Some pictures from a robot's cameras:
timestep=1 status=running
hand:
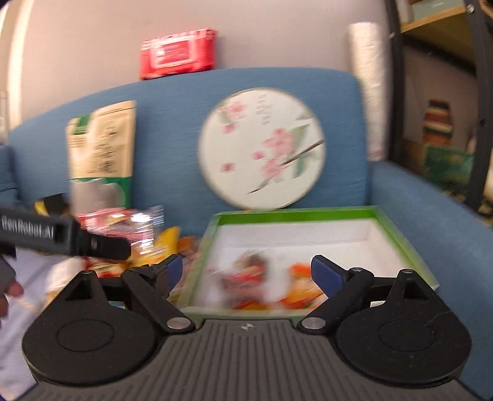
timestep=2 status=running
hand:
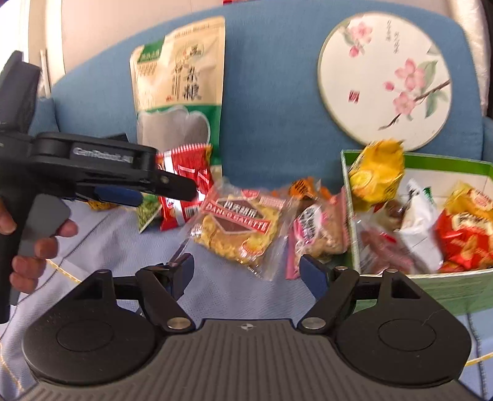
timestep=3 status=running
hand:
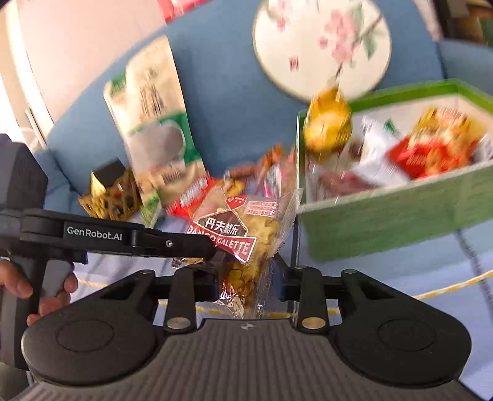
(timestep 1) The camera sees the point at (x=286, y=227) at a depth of 0.381 m.
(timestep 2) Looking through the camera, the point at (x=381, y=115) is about 0.256 m away.
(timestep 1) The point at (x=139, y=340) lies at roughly 0.046 m from the camera.
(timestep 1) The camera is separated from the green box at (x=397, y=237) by 0.271 m.
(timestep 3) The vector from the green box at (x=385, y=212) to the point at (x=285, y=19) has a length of 0.290 m.
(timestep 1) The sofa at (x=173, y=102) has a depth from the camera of 0.391 m.
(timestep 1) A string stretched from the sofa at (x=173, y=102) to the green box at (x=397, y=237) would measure 0.444 m.
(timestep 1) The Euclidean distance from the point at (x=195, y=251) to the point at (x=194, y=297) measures 0.120 m.
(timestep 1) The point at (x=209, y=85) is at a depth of 0.387 m.
